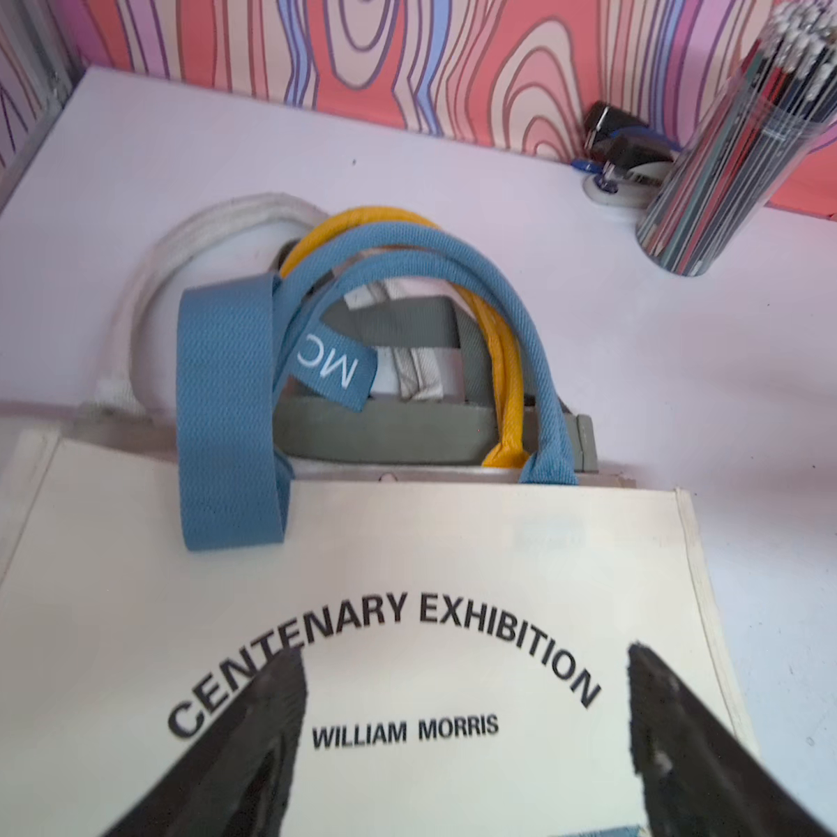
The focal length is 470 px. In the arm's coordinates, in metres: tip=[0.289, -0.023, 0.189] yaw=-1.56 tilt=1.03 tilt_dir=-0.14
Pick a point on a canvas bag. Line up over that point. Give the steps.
Canvas bag: at (464, 605)
Where the gripper would land: (390, 697)
Error right in the picture ≈ 0.033 m
Error up in the picture ≈ 0.037 m
Picture right, in the arm's axes = (cos(yaw), sin(yaw)) = (cos(-1.56), sin(-1.56)) = (0.011, -1.000)
Picture up, in the arm's axes = (-sin(yaw), cos(yaw)) = (1.000, 0.011)
Move = error right × picture right + error up × picture up = 0.033 × (0.011, -1.000) + 0.037 × (1.000, 0.011) = (0.037, -0.033) m
Target = tip + move = (0.289, -0.023) + (0.037, -0.033) = (0.326, -0.056) m
Length of the move = √(0.037² + (-0.033)²) = 0.050 m
Lined up before moving (within 0.02 m)? 0.050 ≥ 0.02, so no
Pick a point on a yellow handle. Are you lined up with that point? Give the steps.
Yellow handle: at (506, 455)
Where the gripper would land: (390, 697)
Error right in the picture ≈ 0.060 m
Error up in the picture ≈ 0.117 m
Picture right, in the arm's axes = (cos(yaw), sin(yaw)) = (cos(-1.56), sin(-1.56)) = (0.011, -1.000)
Picture up, in the arm's axes = (-sin(yaw), cos(yaw)) = (1.000, 0.011)
Move = error right × picture right + error up × picture up = 0.060 × (0.011, -1.000) + 0.117 × (1.000, 0.011) = (0.118, -0.059) m
Target = tip + move = (0.289, -0.023) + (0.118, -0.059) = (0.407, -0.082) m
Length of the move = √(0.118² + (-0.059)²) = 0.132 m
Lined up (within 0.02 m)? 0.132 ≥ 0.02, so no
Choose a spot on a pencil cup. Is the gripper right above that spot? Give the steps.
Pencil cup: at (757, 137)
Where the gripper would land: (390, 697)
Error right in the picture ≈ 0.247 m
Error up in the picture ≈ 0.348 m
Picture right, in the arm's axes = (cos(yaw), sin(yaw)) = (cos(-1.56), sin(-1.56)) = (0.011, -1.000)
Picture up, in the arm's axes = (-sin(yaw), cos(yaw)) = (1.000, 0.011)
Move = error right × picture right + error up × picture up = 0.247 × (0.011, -1.000) + 0.348 × (1.000, 0.011) = (0.351, -0.243) m
Target = tip + move = (0.289, -0.023) + (0.351, -0.243) = (0.640, -0.266) m
Length of the move = √(0.351² + (-0.243)²) = 0.427 m
Lined up (within 0.02 m)? 0.427 ≥ 0.02, so no
